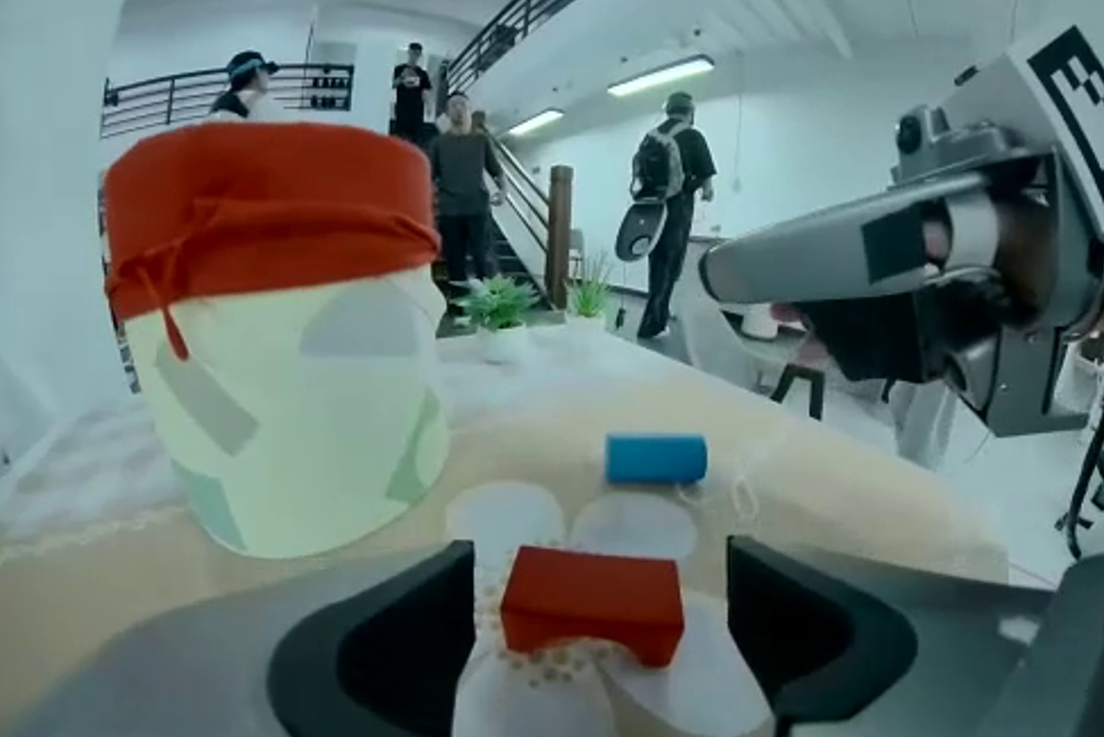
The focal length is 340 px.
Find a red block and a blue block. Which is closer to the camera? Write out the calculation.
Red block: pixel (592, 602), depth ≈ 10.4 cm
Blue block: pixel (656, 463), depth ≈ 20.1 cm
Comparison: 10.4 < 20.1
Closer: red block
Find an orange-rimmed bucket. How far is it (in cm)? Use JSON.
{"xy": [286, 339], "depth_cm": 10.2}
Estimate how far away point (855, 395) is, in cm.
226.7
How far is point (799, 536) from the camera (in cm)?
16.6
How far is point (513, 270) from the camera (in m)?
3.20
